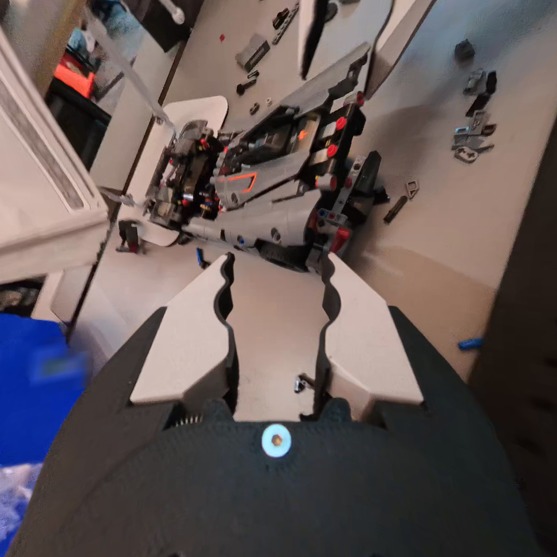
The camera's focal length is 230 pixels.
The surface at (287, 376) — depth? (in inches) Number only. 8.2
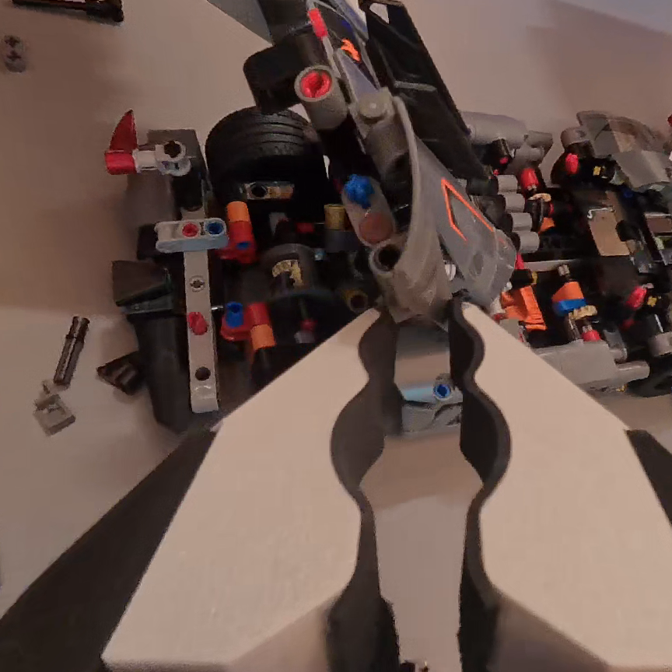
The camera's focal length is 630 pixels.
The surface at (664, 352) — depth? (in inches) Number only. 8.8
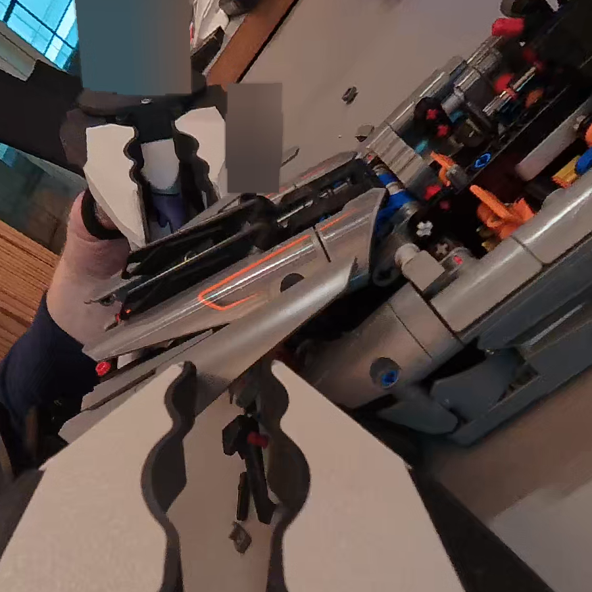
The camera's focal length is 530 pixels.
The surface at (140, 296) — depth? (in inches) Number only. 6.7
